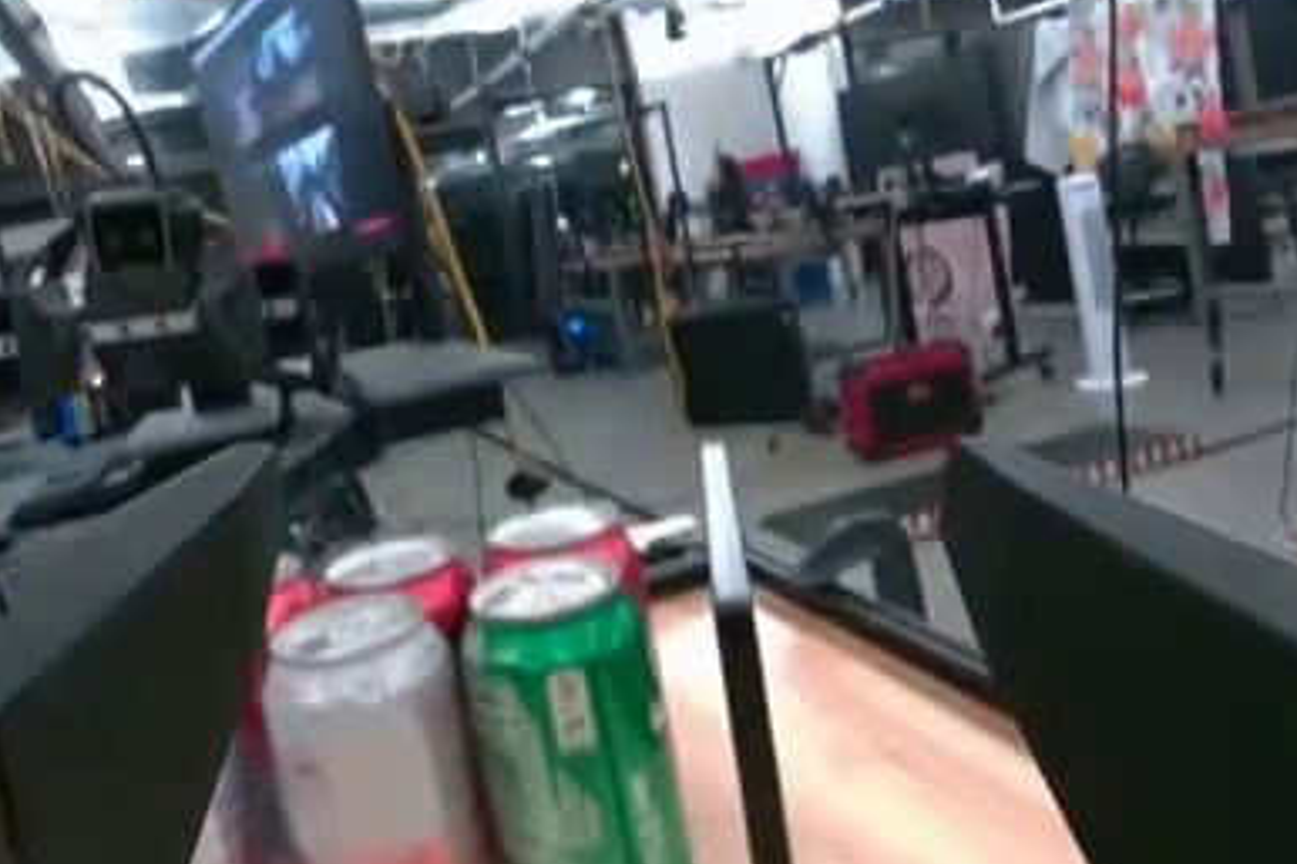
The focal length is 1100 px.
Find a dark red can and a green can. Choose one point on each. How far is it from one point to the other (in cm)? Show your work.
Dark red can: pixel (579, 532), depth ≈ 42.6 cm
Green can: pixel (566, 700), depth ≈ 34.2 cm
Difference in the image plane ≈ 3.5 cm
Depth difference = 42.6 - 34.2 = 8.4 cm
Straight-line distance = sqrt(difference in the image plane^2 + depth difference^2) = sqrt(3.5^2 + 8.4^2) = 9.1 cm
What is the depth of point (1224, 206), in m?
4.078
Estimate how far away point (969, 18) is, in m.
5.114
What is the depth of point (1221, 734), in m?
0.071
